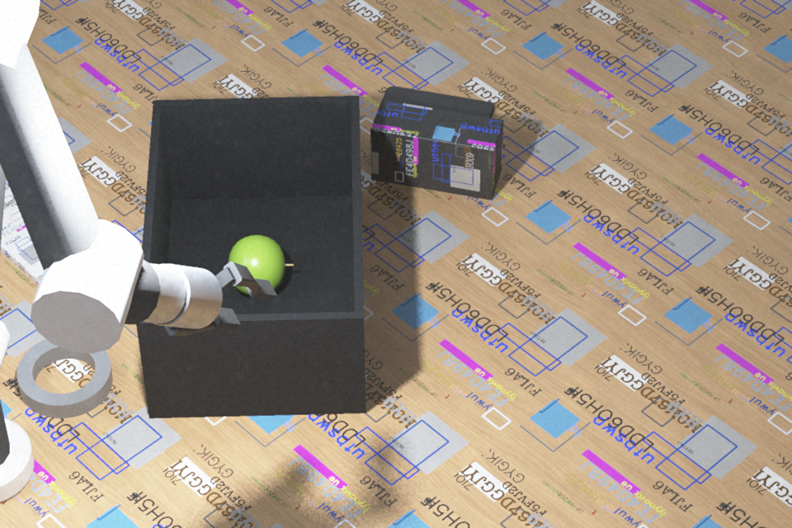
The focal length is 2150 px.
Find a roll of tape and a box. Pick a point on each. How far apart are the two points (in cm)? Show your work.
Roll of tape: at (68, 400), depth ≈ 256.7 cm
Box: at (436, 149), depth ≈ 278.9 cm
Difference in the image plane ≈ 54.2 cm
Depth difference = 278.9 − 256.7 = 22.2 cm
Total distance = √(difference in the image plane² + depth difference²) = √(54.2² + 22.2²) = 58.6 cm
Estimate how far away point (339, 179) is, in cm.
281.2
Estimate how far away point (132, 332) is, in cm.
267.4
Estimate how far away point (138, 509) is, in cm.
248.5
